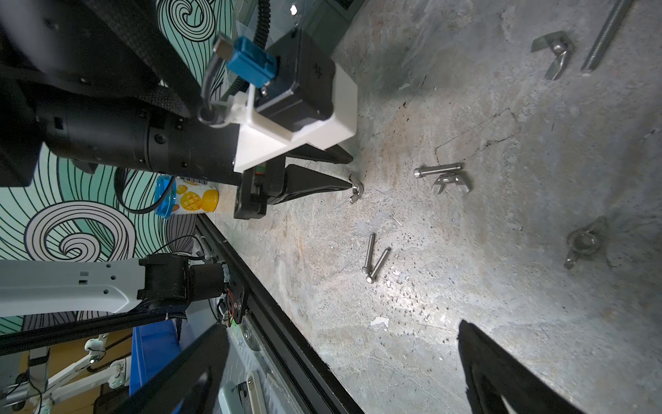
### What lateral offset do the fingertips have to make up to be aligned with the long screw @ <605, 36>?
Right 0.145m

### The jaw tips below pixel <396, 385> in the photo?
No

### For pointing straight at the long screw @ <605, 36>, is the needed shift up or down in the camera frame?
Up

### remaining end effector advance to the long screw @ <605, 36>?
0.089m

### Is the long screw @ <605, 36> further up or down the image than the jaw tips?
Up

